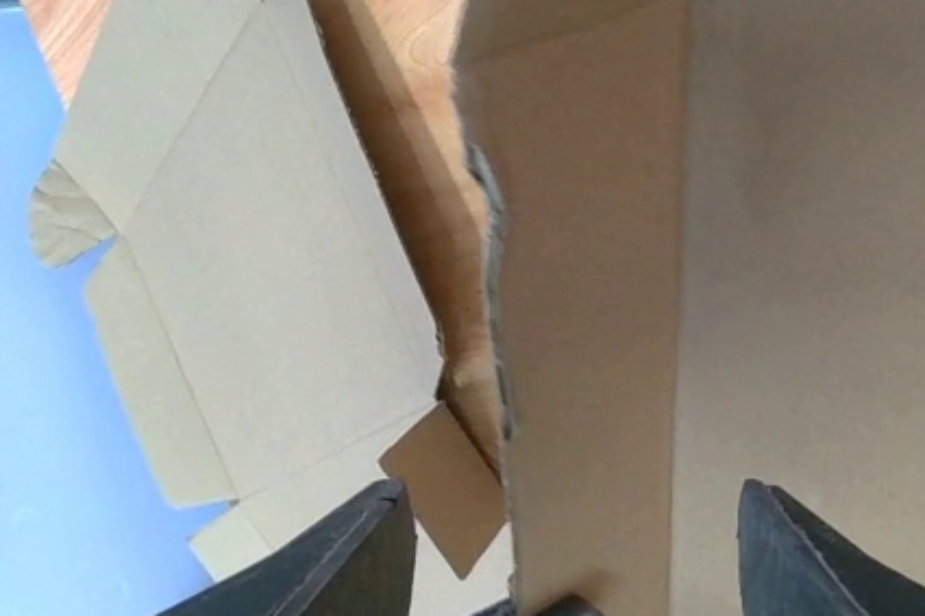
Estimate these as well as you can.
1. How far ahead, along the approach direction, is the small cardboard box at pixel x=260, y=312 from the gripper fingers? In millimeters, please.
259 millimetres
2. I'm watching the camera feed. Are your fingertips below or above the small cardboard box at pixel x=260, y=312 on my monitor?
below
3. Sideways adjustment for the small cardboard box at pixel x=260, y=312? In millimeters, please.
157 millimetres left
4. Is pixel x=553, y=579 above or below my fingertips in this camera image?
below
